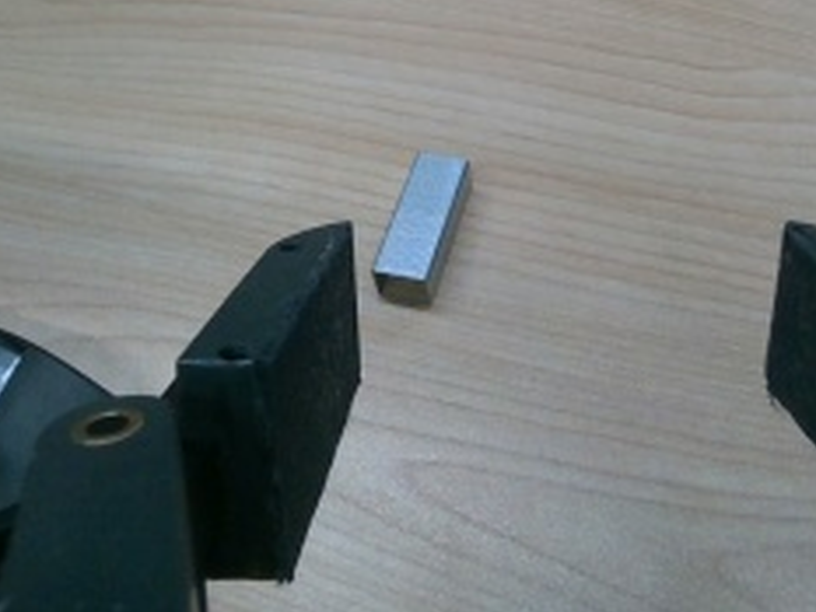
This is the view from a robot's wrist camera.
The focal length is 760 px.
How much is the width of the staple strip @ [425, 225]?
1.4 centimeters
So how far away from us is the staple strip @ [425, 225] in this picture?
17.0 centimeters
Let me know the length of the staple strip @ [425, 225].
3.7 centimeters
